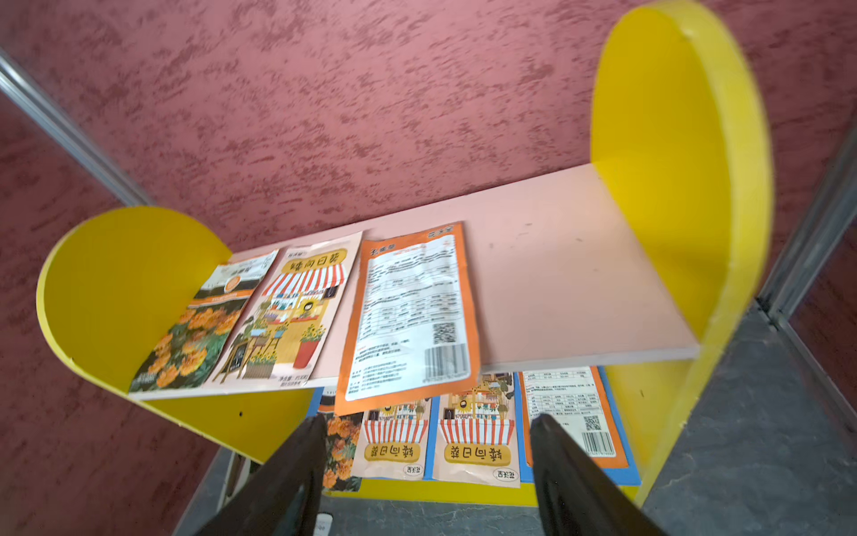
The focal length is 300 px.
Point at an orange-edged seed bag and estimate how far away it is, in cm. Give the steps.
Position in the image: (413, 315)
Edges: (349, 326), (475, 307)
Span in pixels = sqrt((475 - 349)^2 + (326 - 307)^2) = 127 px
Real span: about 10.8 cm
Distance from the camera = focal length * real span / span in pixels = 300 * 10.8 / 127 = 25.5 cm
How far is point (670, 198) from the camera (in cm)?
17.1
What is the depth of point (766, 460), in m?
0.41
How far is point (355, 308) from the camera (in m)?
0.27
